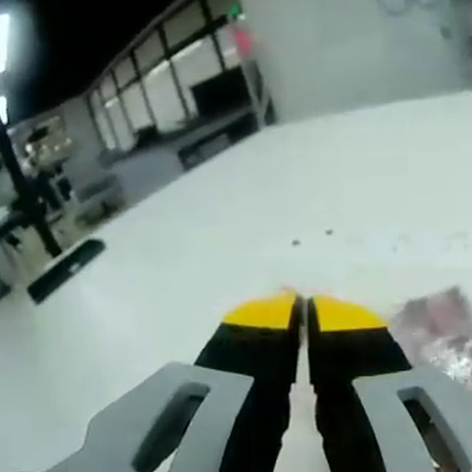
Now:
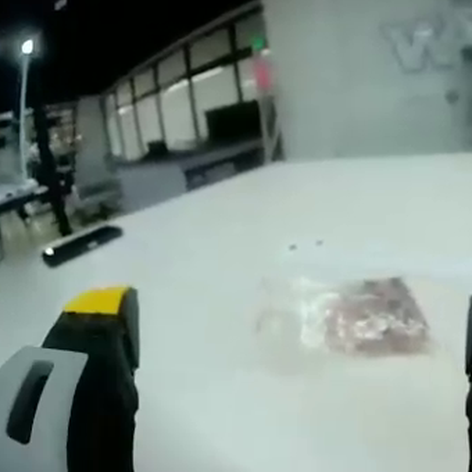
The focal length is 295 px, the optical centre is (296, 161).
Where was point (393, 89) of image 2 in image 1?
[380, 33]
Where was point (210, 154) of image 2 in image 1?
[201, 130]
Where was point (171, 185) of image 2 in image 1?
[167, 169]
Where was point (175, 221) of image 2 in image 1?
[160, 220]
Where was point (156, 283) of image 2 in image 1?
[137, 316]
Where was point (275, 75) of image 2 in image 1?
[255, 39]
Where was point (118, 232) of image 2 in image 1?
[101, 247]
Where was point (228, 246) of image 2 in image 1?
[218, 249]
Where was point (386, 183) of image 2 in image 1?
[396, 136]
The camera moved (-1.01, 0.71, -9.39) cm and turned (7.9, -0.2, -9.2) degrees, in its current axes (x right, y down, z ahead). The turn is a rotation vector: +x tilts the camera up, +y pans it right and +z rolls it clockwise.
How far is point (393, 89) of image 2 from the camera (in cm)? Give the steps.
Same point in image 1: (380, 33)
Lens distortion: too large to triangulate
Depth by eye ≈ 235.0 cm
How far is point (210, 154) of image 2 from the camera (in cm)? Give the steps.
Same point in image 1: (201, 130)
Lens distortion: small
Corrected for the turn = (201, 130) rotated by (-7.9, 0.2, 9.2) degrees = (206, 156)
Disparity in x = 206 - 210 = -4 px, too small to triangulate
Depth by eye ≈ 225.0 cm
